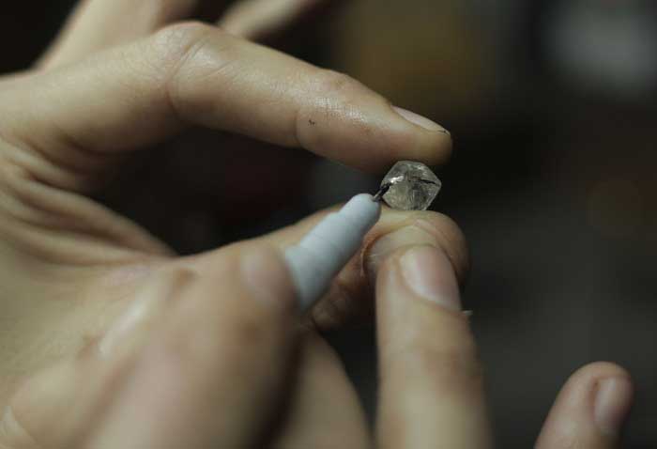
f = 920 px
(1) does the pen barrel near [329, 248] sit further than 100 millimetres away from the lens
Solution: Yes.
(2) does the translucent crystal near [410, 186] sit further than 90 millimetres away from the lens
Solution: Yes.
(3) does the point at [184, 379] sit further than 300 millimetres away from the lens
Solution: No.
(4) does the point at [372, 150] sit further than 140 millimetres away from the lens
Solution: Yes.
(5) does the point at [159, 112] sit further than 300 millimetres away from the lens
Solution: No.
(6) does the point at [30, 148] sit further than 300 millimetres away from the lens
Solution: No.
